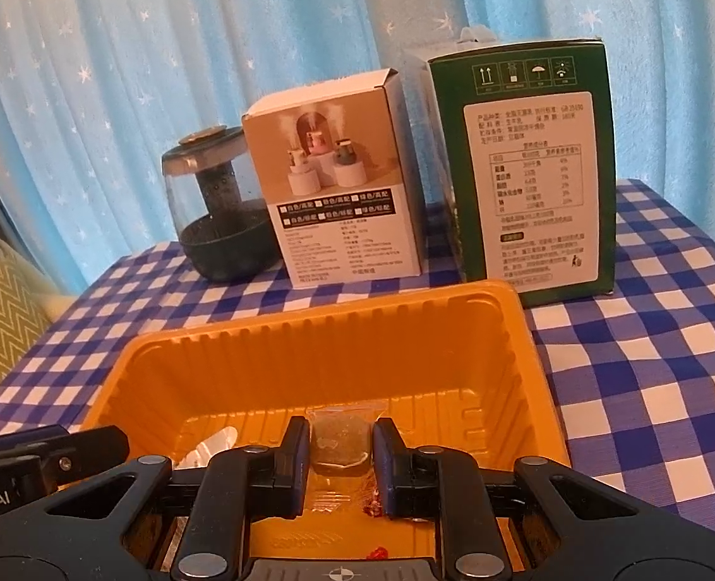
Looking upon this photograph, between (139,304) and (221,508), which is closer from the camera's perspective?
(221,508)

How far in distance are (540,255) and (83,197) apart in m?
1.110

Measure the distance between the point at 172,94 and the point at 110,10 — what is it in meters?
0.226

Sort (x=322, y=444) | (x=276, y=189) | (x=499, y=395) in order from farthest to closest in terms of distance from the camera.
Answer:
(x=276, y=189), (x=499, y=395), (x=322, y=444)

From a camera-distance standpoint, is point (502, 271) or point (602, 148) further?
point (502, 271)

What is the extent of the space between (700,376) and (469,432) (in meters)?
0.170

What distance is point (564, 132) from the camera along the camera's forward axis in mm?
293

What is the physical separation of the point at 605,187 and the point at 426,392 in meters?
0.200

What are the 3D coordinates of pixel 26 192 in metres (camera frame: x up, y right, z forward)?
(0.294, -0.941, 1.089)

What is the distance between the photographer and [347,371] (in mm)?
306

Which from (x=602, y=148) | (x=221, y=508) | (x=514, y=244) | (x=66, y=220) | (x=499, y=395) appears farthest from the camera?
(x=66, y=220)

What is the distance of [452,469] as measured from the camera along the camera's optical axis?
8.7 cm

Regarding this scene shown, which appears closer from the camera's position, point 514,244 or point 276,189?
point 514,244

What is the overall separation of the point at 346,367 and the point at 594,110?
24.8 cm

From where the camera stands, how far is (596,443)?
0.801 ft

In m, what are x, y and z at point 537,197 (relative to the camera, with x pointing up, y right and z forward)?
(0.068, 0.130, 0.320)

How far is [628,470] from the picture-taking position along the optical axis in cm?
22.2

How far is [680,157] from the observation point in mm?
556

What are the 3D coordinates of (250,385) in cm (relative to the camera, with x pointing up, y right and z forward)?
(-6.6, -7.5, 32.0)

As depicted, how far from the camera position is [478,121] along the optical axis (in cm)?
29.6

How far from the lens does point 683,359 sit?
0.896 ft

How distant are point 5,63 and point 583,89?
1260mm

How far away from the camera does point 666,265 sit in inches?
14.51
